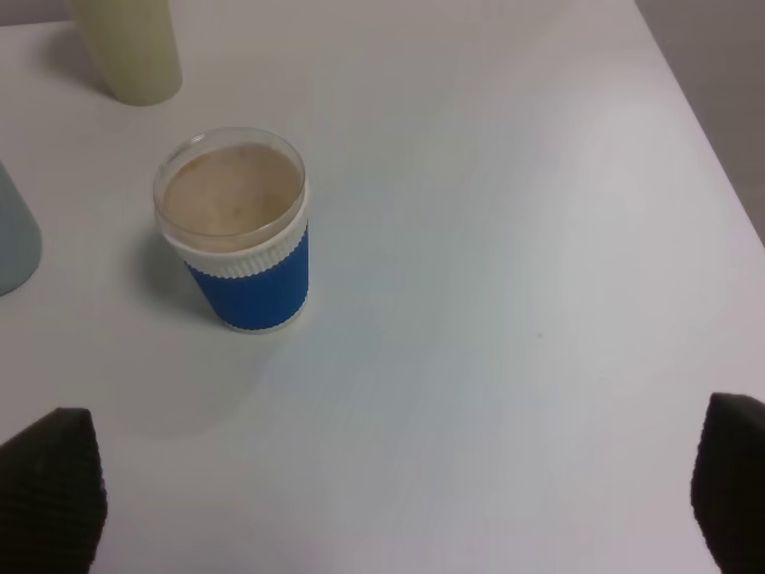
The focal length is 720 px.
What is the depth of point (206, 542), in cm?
33.0
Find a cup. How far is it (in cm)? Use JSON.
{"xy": [251, 274], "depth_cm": 34.4}
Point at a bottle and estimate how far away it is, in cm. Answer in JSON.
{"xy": [19, 232], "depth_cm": 40.8}
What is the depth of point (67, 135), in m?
0.504
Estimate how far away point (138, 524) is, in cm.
33.6
